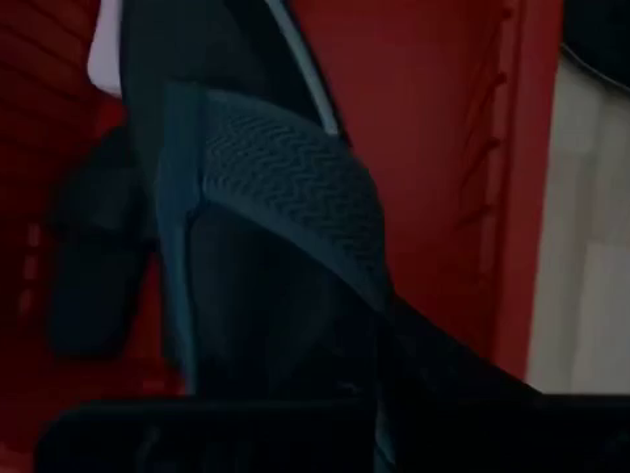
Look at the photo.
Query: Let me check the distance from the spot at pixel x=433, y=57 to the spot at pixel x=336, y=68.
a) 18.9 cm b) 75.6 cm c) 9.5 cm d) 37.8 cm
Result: c) 9.5 cm
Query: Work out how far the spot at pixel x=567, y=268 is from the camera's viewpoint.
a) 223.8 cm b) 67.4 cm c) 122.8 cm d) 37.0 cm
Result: d) 37.0 cm
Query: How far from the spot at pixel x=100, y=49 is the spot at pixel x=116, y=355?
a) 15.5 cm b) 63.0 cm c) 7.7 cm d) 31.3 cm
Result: d) 31.3 cm
